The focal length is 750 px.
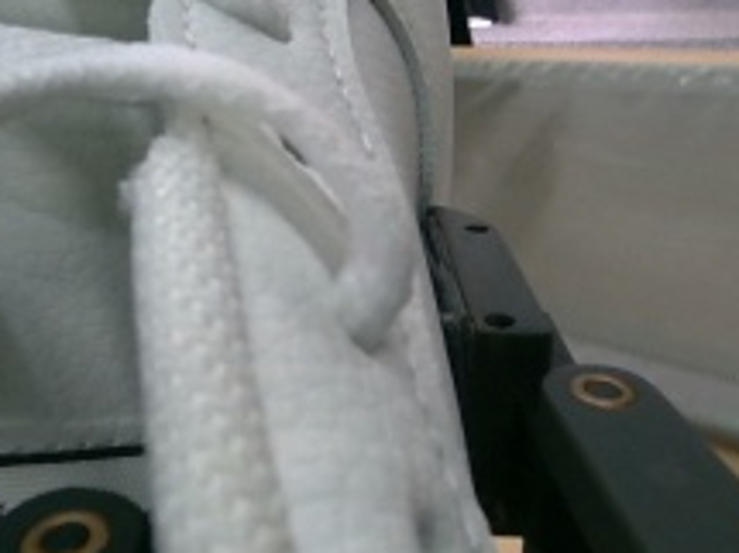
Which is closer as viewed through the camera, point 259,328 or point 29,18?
point 259,328

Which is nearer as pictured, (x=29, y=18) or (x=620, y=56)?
(x=29, y=18)

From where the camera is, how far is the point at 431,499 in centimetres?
6.4

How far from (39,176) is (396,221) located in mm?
46

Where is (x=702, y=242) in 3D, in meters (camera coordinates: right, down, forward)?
(0.163, -0.017, 0.371)

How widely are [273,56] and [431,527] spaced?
0.171 ft

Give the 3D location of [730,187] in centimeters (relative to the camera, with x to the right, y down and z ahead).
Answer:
(18.8, -4.7, 39.2)

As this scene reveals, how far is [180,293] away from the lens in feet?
0.209

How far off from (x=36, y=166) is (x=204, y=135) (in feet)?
0.095

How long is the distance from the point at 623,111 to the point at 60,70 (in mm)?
448

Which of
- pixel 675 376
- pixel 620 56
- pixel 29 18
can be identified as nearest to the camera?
pixel 29 18

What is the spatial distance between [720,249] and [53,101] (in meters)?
0.348

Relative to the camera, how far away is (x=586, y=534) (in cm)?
6.5

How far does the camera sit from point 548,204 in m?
0.429

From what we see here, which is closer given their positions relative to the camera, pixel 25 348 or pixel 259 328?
pixel 259 328

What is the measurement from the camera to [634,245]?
1.259ft

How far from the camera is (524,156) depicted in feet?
1.543

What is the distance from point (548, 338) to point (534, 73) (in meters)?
0.494

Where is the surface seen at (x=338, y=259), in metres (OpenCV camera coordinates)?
(-0.003, -0.002, 0.073)

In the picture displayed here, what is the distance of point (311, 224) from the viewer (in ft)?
0.241

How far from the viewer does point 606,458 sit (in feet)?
0.219

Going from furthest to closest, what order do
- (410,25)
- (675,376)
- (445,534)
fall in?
1. (675,376)
2. (410,25)
3. (445,534)

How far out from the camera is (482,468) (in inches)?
3.33
